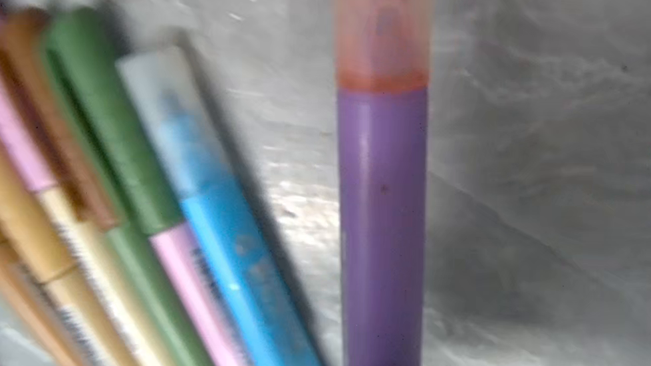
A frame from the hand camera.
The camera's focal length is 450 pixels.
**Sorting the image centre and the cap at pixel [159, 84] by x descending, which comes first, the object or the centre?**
The centre

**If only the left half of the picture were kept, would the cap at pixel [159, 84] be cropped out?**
No

